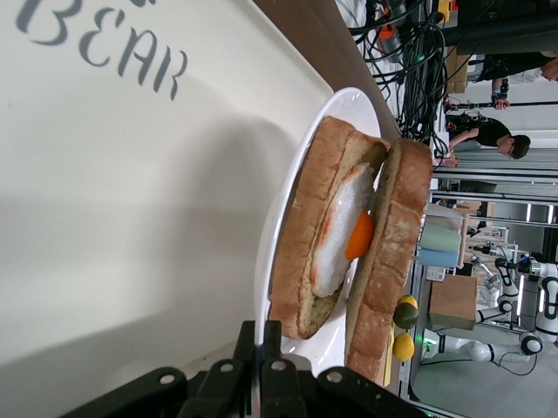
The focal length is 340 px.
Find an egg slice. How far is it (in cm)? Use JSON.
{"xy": [353, 196], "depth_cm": 19.2}
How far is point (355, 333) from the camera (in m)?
0.18
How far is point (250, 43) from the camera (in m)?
0.24
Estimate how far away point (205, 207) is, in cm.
21.5
